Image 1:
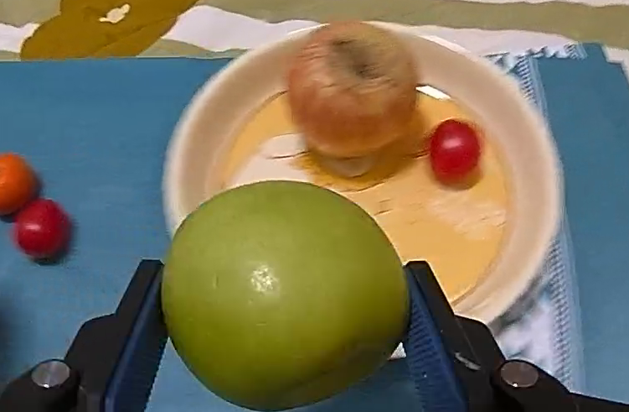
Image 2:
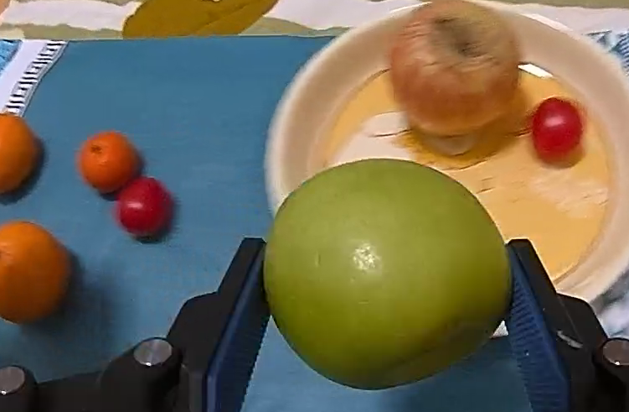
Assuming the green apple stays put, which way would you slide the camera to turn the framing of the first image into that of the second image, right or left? left
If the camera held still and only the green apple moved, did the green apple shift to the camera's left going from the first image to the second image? no
